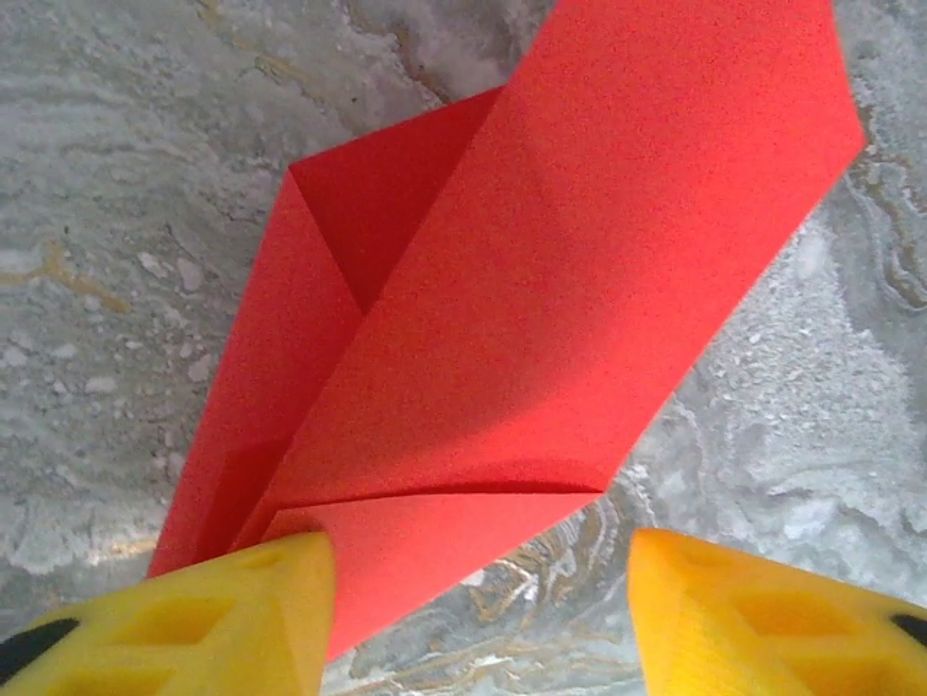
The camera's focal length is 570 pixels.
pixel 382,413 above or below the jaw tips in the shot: Above.
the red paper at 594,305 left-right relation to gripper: Right.
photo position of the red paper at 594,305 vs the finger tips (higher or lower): Higher.
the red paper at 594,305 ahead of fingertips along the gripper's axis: 0.03 m.
